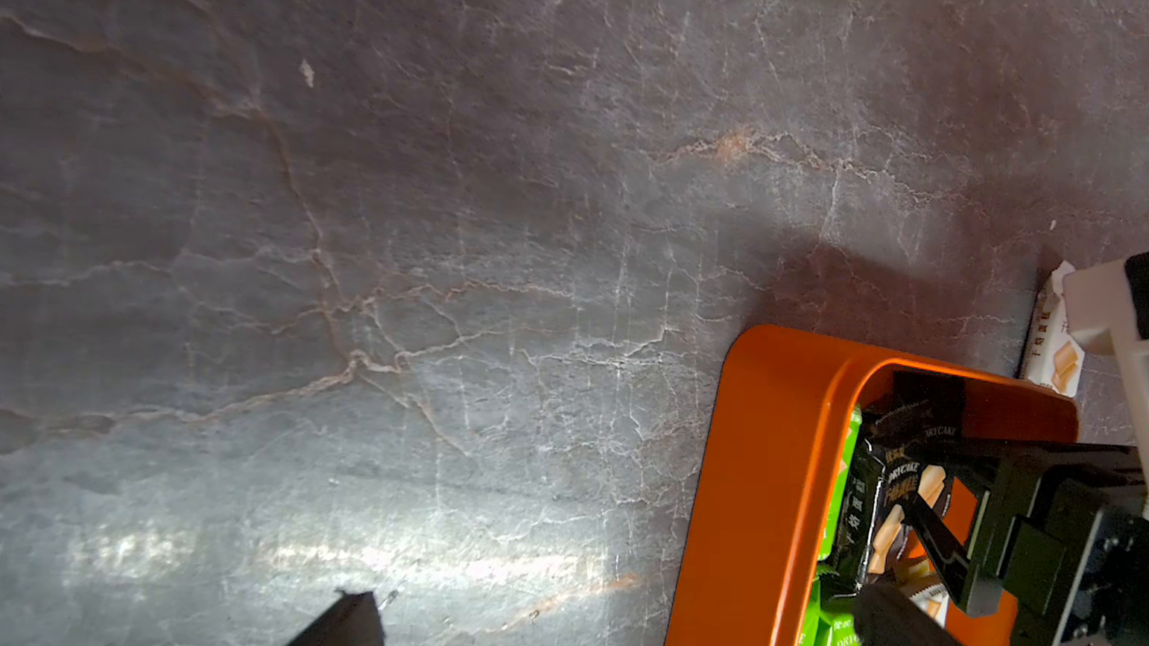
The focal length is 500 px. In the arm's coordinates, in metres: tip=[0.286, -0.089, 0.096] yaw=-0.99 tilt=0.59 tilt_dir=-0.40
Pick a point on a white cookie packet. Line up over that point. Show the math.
White cookie packet: pixel (1053, 357)
Where the gripper would land: (495, 452)
Gap right in the picture ≈ 0.360 m
Gap up in the picture ≈ -0.003 m
Picture right, in the arm's axes = (cos(yaw), sin(yaw)) = (cos(-0.99), sin(-0.99)) = (0.549, -0.836)
Picture up, in the arm's axes = (-sin(yaw), cos(yaw)) = (0.836, 0.549)
Move = gap right × picture right + gap up × picture up = 0.360 × (0.549, -0.836) + (-0.003) × (0.836, 0.549) = (0.195, -0.303) m
New position = tip + move = (0.286, -0.089) + (0.195, -0.303) = (0.481, -0.392) m
Length of the move = √(0.195² + (-0.303)²) = 0.360 m
Lined up before moving (within 0.02 m)? 0.360 ≥ 0.02, so no
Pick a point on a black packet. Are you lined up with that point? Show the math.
Black packet: pixel (919, 416)
Where the gripper would land: (495, 452)
Gap right in the picture ≈ 0.187 m
Gap up in the picture ≈ -0.008 m, after correcting for the viewing angle (in raw pixels, the point is above the landing spot)
Picture right, in the arm's axes = (cos(yaw), sin(yaw)) = (cos(-0.99), sin(-0.99)) = (0.549, -0.836)
Picture up, in the arm's axes = (-sin(yaw), cos(yaw)) = (0.836, 0.549)
Move = gap right × picture right + gap up × picture up = 0.187 × (0.549, -0.836) + (-0.008) × (0.836, 0.549) = (0.096, -0.161) m
New position = tip + move = (0.286, -0.089) + (0.096, -0.161) = (0.382, -0.250) m
Length of the move = √(0.096² + (-0.161)²) = 0.187 m
Lined up (within 0.02 m)? 0.187 ≥ 0.02, so no
